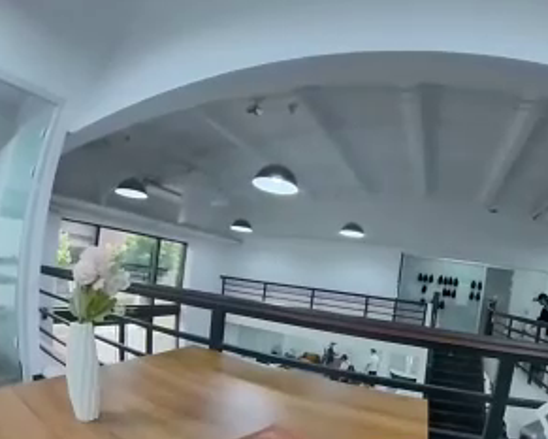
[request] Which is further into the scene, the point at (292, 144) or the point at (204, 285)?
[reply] point at (204, 285)
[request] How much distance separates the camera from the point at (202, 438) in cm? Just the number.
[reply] 52
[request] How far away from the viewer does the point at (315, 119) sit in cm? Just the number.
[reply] 416
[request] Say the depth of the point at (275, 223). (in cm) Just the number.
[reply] 722
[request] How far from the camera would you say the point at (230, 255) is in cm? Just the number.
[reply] 780
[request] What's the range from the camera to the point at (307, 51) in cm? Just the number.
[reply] 148
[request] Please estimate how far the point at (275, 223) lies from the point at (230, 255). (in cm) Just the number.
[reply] 155
